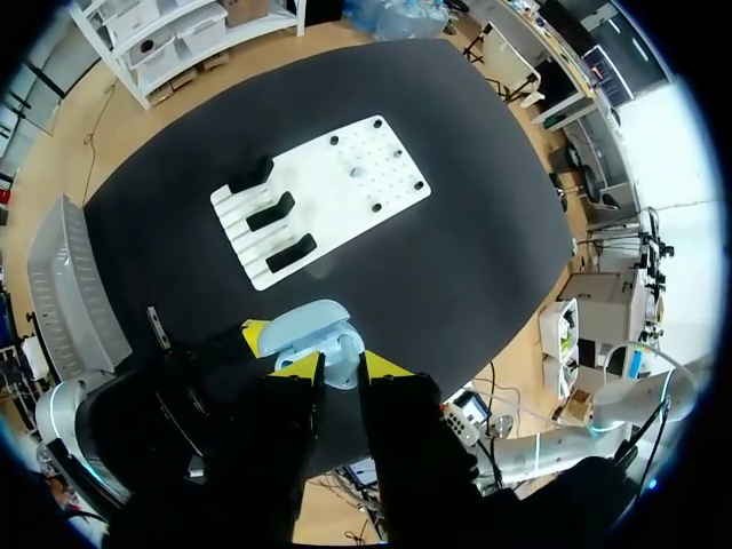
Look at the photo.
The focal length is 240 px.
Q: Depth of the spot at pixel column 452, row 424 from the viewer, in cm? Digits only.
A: 45
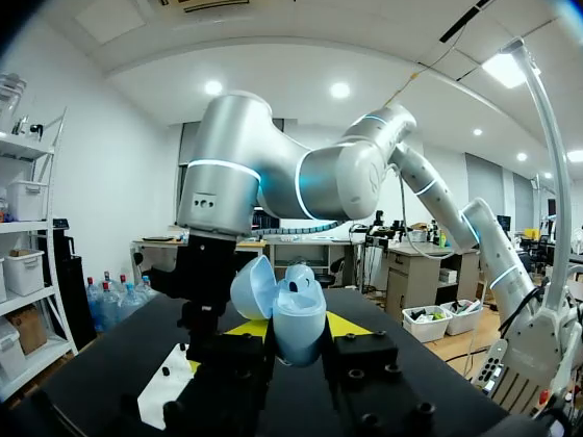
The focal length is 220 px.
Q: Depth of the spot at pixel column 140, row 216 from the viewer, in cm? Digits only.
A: 239
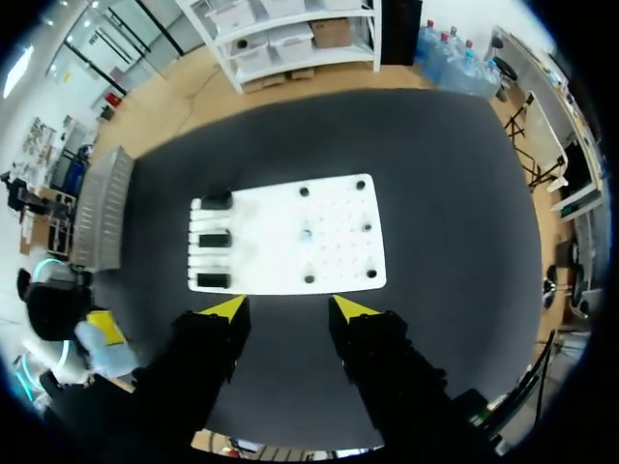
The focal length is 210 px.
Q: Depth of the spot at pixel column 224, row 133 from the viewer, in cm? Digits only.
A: 36
